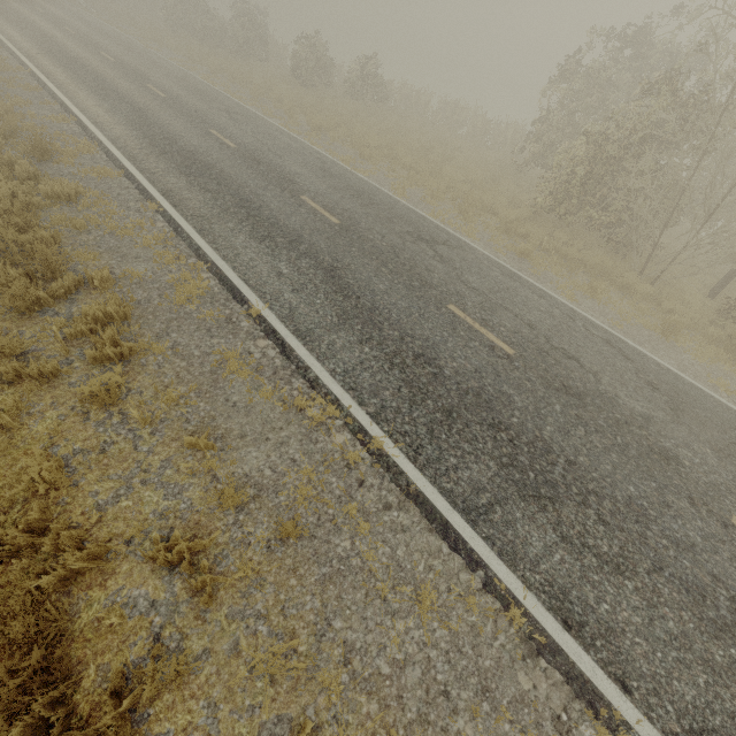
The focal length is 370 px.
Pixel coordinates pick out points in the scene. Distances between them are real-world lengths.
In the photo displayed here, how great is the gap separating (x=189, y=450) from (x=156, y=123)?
43.9ft

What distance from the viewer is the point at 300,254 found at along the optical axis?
8500mm

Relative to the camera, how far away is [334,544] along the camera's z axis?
438 cm

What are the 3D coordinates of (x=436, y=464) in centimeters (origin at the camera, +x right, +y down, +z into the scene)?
(98, 138, 527)

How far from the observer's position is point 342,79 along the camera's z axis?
94.4 feet

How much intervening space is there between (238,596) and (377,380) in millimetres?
3551

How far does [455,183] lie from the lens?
15242 mm

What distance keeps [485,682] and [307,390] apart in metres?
4.19

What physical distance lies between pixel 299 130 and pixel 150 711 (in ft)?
62.4

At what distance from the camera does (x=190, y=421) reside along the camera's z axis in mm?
5137

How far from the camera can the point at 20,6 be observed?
74.1ft

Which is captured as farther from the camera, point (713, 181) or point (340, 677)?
point (713, 181)

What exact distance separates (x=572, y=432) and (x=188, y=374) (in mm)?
6302

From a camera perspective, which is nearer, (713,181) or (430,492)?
(430,492)

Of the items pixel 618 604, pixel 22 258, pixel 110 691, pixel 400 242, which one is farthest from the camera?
pixel 400 242

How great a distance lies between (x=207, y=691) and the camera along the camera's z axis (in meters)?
3.28

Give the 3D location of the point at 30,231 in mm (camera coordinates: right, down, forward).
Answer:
(-6571, -2653, 7164)

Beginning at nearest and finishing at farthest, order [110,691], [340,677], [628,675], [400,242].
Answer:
1. [110,691]
2. [340,677]
3. [628,675]
4. [400,242]

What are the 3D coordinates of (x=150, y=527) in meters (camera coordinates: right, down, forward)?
(-2.43, 1.78, 4.11)

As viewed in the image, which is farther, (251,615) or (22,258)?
(22,258)

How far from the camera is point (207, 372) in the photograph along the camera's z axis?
5824mm

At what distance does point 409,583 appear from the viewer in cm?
424

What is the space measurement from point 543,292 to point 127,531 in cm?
1016
